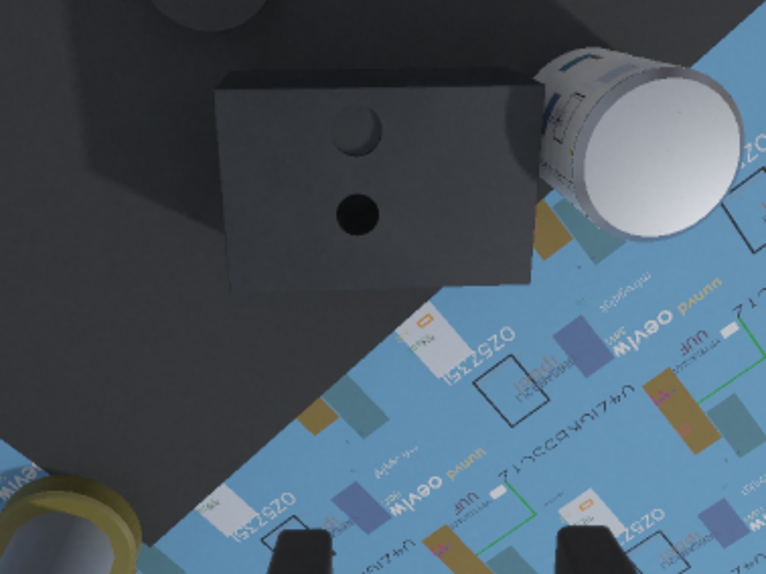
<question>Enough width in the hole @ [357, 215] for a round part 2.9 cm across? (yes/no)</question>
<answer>no</answer>
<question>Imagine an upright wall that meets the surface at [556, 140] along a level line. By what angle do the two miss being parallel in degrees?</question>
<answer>0</answer>
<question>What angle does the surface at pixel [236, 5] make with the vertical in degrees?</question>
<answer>90</answer>
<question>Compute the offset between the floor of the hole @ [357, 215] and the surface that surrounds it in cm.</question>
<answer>3.7</answer>
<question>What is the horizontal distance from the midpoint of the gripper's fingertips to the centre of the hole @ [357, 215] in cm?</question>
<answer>1.9</answer>
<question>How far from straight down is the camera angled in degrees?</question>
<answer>21</answer>
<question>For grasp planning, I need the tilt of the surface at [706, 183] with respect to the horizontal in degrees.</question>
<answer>0</answer>
